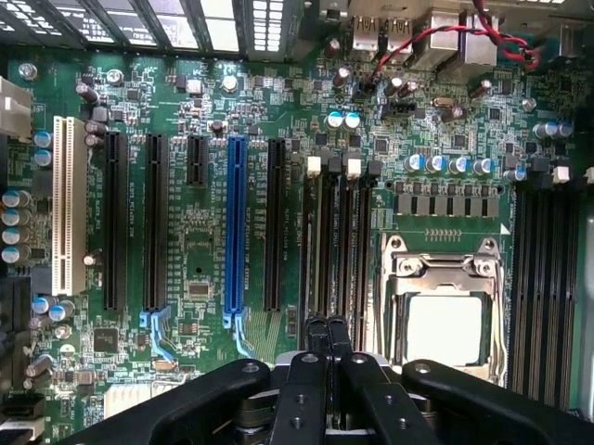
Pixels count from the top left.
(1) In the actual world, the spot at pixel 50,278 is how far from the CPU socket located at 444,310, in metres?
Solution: 0.208m or so.
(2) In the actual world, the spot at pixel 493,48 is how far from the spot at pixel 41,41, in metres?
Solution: 0.222m or so.
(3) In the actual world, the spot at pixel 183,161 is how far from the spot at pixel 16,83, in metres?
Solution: 0.091m or so.
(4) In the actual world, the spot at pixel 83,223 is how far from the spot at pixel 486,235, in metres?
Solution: 0.220m or so.
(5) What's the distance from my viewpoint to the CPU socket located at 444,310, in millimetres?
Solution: 202mm or so.
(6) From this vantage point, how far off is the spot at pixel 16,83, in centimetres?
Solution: 18.2cm, roughly.
